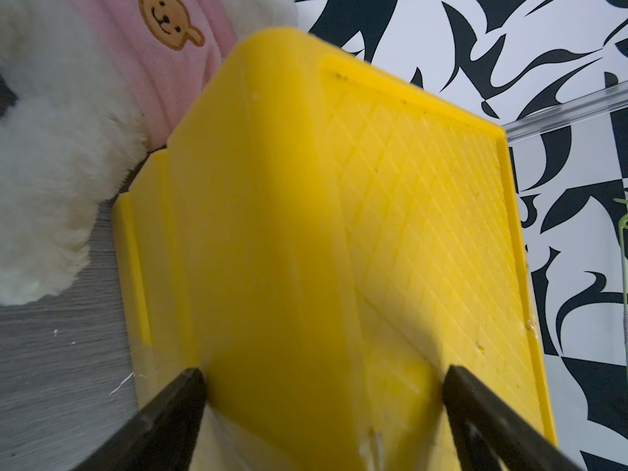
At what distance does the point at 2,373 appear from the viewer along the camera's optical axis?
0.572 ft

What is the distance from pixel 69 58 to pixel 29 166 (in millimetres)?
60

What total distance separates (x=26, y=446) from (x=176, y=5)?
277 millimetres

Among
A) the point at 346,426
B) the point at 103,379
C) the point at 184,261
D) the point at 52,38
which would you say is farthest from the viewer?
the point at 103,379

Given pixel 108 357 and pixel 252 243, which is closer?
pixel 252 243

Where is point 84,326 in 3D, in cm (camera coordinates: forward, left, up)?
(20.2, 16.3, -6.0)

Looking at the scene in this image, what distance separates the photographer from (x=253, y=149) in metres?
0.068

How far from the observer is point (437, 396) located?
0.091 m

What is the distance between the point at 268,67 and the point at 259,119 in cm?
1.2

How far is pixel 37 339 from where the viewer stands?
0.186 m

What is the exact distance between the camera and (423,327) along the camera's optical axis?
0.090 metres

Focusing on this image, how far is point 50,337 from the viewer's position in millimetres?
190

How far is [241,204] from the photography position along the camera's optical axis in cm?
7.4

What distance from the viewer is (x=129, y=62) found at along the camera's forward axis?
0.165 metres

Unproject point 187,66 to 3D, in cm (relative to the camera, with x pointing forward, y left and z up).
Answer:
(18.6, 8.5, 10.7)

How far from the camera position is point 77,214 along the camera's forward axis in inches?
6.10

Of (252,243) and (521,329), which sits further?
(521,329)

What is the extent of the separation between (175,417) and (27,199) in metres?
0.131

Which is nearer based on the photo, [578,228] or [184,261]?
[184,261]

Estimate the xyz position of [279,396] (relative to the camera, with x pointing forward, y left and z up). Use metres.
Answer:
(0.070, 0.009, -0.037)

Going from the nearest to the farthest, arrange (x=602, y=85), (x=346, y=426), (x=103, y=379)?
(x=346, y=426)
(x=103, y=379)
(x=602, y=85)

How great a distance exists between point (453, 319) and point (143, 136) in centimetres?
20.8

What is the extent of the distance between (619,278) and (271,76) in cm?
76.6
